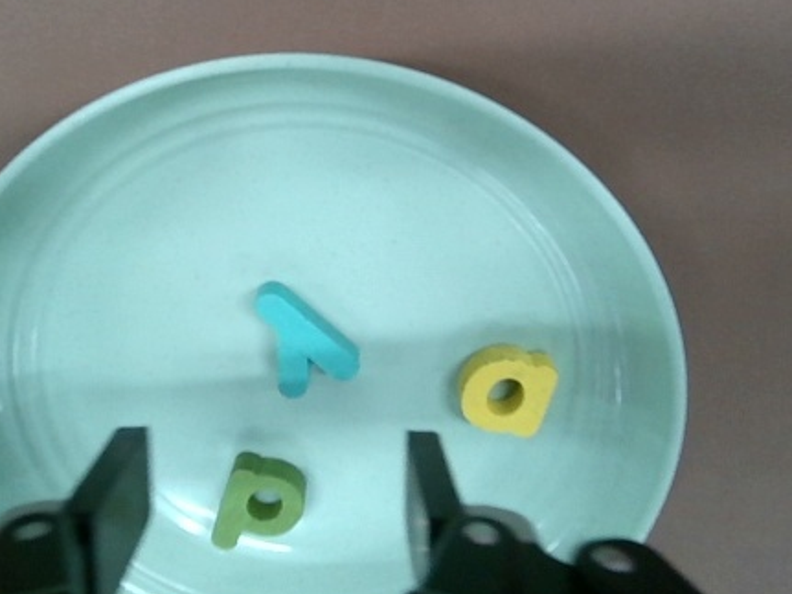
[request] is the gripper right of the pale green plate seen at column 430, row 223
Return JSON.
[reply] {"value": false}
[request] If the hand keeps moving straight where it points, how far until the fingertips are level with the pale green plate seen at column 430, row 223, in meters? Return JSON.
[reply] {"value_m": 0.028}
